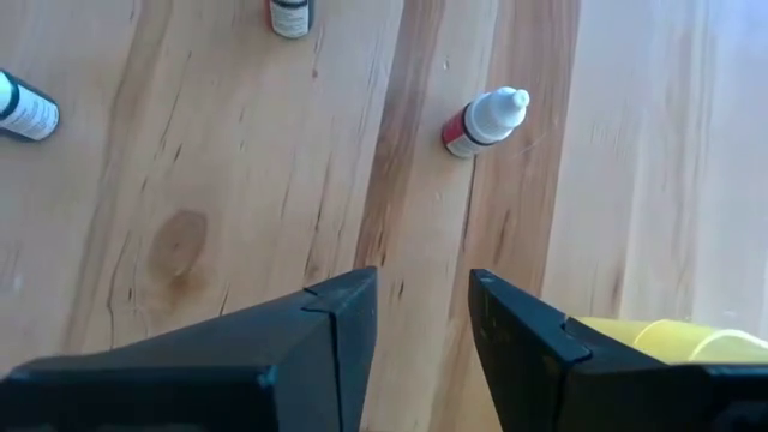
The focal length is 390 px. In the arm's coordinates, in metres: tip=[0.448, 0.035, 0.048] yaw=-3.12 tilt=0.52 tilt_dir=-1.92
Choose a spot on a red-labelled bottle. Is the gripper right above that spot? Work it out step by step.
Red-labelled bottle: at (481, 120)
Going straight down, the gripper lands at: (389, 277)
Error right in the image ≈ 0.026 m
Error up in the image ≈ 0.056 m
Image right, in the arm's axes = (cos(yaw), sin(yaw)) = (cos(-3.12), sin(-3.12)) = (-1.000, -0.022)
Image up, in the arm's axes = (-sin(yaw), cos(yaw)) = (0.022, -1.000)
Move = error right × image right + error up × image up = 0.026 × (-1.000, -0.022) + 0.056 × (0.022, -1.000) = (-0.025, -0.057) m
New position = tip + move = (0.448, 0.035) + (-0.025, -0.057) = (0.423, -0.022) m
Length of the move = √((-0.025)² + (-0.057)²) = 0.062 m
Lined up (within 0.02 m)? 0.062 ≥ 0.02, so no
